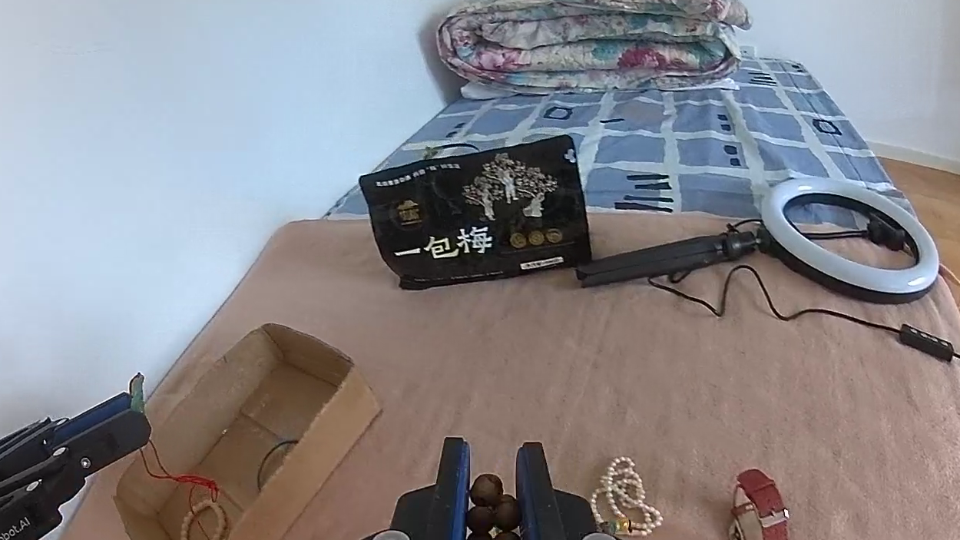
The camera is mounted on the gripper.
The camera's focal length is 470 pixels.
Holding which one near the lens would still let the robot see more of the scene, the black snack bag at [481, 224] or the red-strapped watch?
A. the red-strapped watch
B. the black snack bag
A

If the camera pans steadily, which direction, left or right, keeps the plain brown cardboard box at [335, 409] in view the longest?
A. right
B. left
B

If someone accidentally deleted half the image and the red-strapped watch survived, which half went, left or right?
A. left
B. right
A

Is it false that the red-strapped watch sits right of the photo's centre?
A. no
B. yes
A

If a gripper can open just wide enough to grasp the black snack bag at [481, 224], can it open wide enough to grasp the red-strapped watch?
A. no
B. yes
B

